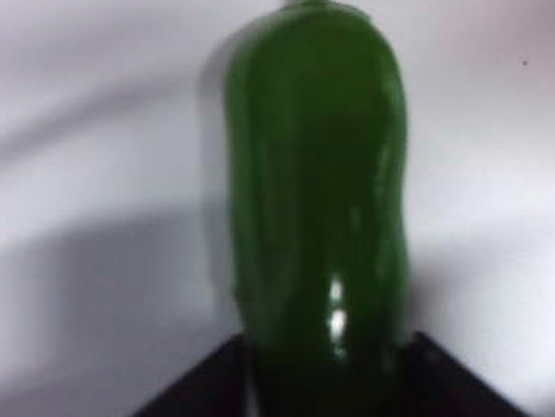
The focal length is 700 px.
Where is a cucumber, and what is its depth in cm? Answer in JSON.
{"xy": [322, 231], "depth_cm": 11.5}
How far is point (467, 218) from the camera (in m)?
0.14
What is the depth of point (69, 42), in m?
0.15
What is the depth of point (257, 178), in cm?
11.9
